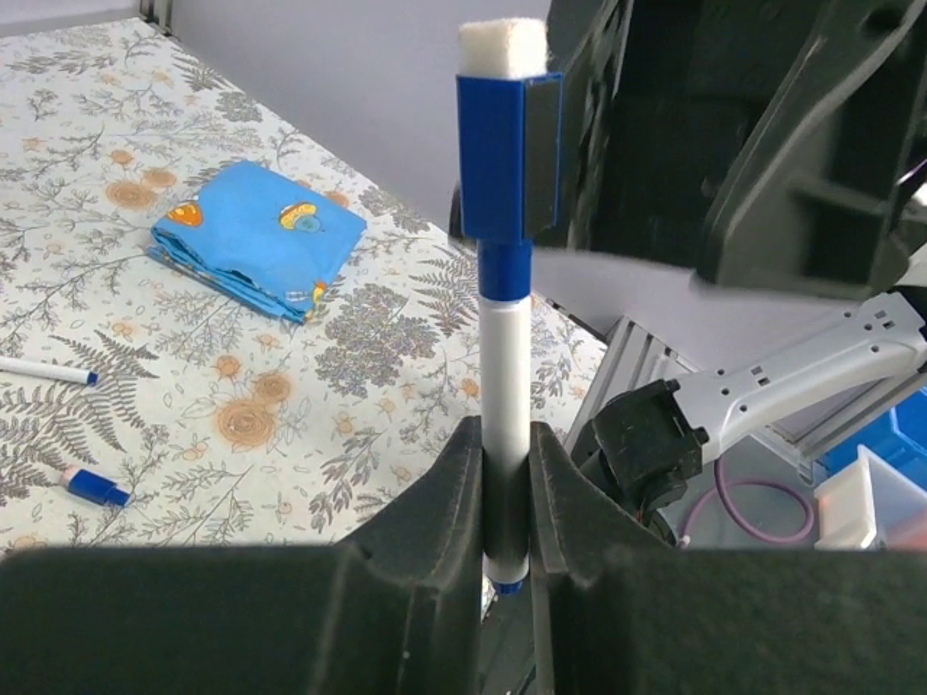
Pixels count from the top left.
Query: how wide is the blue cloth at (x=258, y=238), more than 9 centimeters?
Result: yep
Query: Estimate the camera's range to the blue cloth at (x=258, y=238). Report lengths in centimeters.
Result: 58.3
